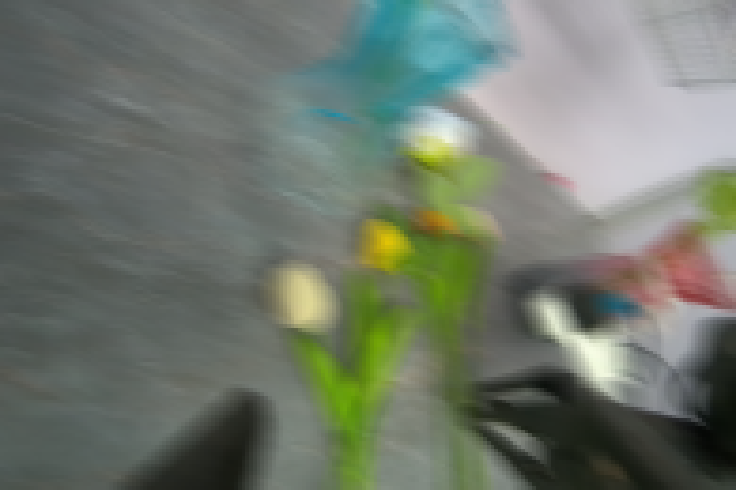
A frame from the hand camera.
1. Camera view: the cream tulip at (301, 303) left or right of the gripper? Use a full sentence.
To grasp the cream tulip at (301, 303), the jaws have to slide left.
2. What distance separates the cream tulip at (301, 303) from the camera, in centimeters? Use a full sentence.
The estimated depth of the cream tulip at (301, 303) from the camera is 22.3cm.
